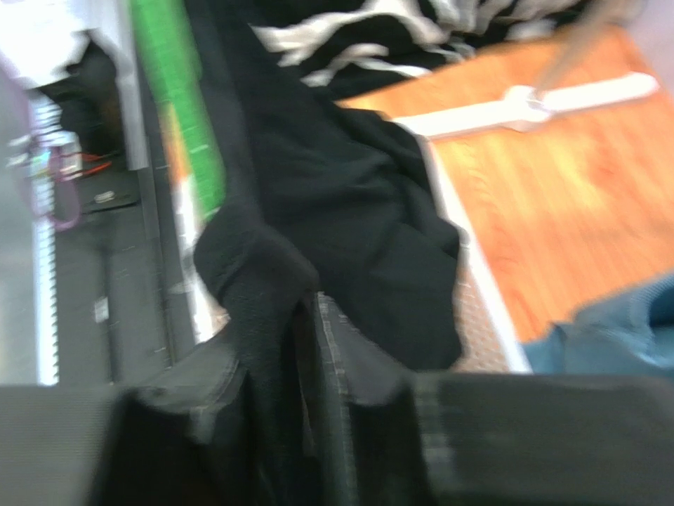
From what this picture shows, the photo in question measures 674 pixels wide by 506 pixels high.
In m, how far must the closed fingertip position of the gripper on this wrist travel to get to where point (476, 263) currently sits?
0.327

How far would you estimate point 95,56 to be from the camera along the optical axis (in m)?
0.433

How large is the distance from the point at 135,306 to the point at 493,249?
42.6 centimetres

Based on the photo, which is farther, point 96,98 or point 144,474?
point 96,98

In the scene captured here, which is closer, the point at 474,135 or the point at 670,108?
the point at 474,135

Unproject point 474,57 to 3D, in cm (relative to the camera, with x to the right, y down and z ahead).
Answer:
(20.1, -28.9, 68.9)

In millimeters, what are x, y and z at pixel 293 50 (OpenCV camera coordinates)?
(-56, -260, 575)

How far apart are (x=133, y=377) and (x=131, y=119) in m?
0.339

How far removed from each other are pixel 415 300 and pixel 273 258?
24.3cm

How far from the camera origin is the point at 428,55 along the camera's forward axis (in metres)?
0.659

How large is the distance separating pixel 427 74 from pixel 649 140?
0.314m

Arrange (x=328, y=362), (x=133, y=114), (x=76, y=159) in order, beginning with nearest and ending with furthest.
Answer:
1. (x=328, y=362)
2. (x=76, y=159)
3. (x=133, y=114)

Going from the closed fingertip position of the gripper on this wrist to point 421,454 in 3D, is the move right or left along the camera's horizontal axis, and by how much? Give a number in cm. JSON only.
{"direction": "right", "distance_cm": 2.5}

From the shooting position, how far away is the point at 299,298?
122mm

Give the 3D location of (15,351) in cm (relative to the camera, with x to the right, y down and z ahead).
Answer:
(-34.4, 10.5, 44.7)

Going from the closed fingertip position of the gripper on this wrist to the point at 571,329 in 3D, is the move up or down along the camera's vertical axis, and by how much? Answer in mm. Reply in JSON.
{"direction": "down", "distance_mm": 49}

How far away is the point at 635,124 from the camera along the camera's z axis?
26.47 inches

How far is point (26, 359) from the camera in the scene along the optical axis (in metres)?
0.446

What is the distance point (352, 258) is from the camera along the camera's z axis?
346 mm

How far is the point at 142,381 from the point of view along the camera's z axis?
0.457 meters

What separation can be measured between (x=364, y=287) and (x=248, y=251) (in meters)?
0.230

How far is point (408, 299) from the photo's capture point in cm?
34.7

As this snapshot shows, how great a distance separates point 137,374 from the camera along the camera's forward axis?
45.8 cm

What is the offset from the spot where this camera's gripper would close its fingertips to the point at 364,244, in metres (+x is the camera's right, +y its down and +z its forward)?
(0.037, -0.023, 0.205)

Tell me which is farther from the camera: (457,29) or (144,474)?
(457,29)

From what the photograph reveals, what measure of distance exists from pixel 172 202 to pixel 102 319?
16.4 centimetres

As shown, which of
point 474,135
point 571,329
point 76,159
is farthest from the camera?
point 474,135
